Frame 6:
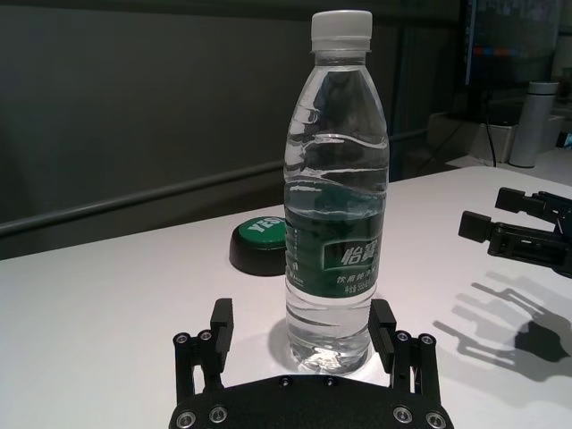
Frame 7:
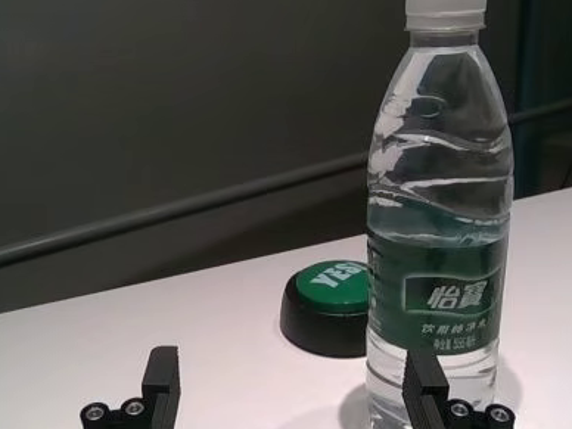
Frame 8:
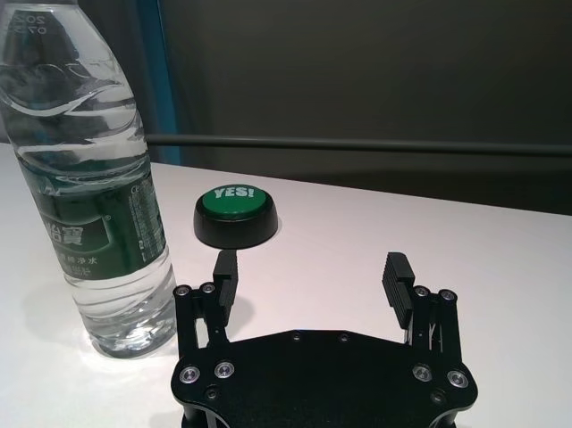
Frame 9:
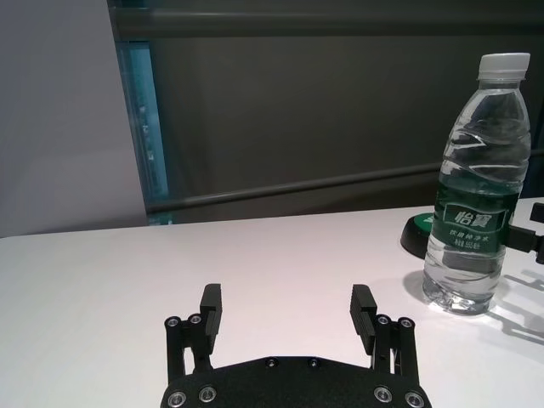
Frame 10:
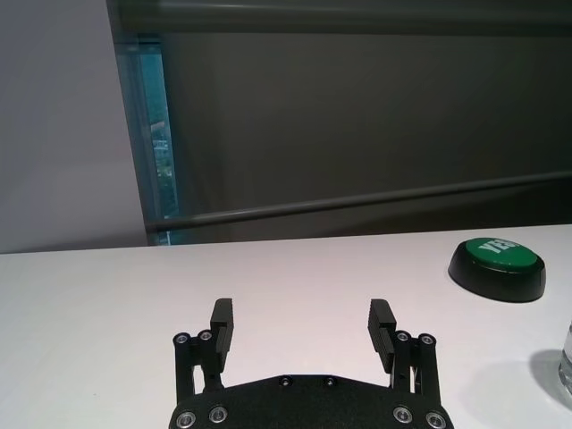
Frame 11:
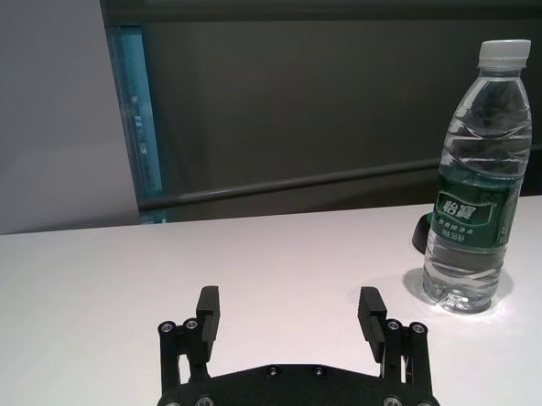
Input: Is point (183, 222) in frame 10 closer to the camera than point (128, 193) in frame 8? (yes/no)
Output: No.
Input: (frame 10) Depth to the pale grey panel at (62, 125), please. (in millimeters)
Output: Approx. 430 mm.
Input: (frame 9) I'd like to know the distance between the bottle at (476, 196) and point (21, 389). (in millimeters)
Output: Approx. 395 mm.
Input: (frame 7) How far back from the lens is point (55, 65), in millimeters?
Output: Approx. 833 mm.
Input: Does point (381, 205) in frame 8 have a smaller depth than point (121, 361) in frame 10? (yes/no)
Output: No.
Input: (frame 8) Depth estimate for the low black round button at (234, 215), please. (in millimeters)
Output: Approx. 333 mm.
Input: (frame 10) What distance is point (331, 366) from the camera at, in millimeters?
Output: Approx. 264 mm.
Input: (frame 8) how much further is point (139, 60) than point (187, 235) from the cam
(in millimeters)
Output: Approx. 573 mm.
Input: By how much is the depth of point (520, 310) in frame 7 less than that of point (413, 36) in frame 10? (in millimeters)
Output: 449 mm.
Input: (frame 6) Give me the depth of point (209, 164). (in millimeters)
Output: Approx. 991 mm.
